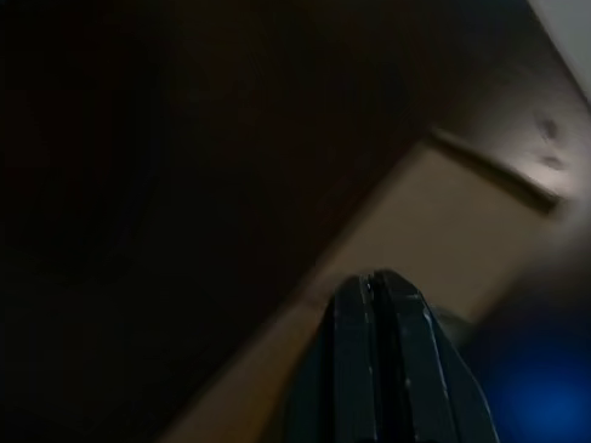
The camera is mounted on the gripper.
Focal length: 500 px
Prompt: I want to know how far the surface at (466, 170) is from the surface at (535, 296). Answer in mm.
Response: Around 38 millimeters.

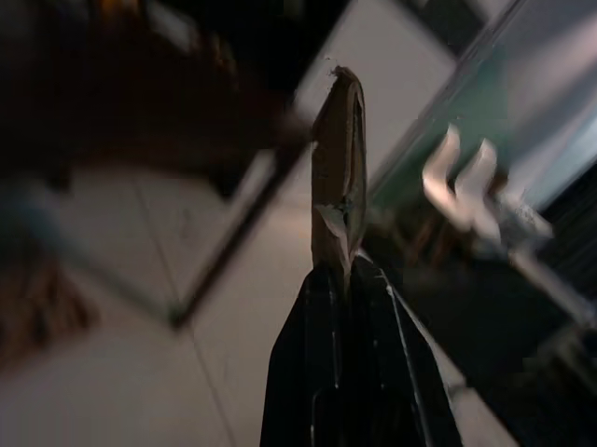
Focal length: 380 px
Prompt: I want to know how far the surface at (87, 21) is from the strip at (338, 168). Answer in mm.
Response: Around 1021 millimeters.

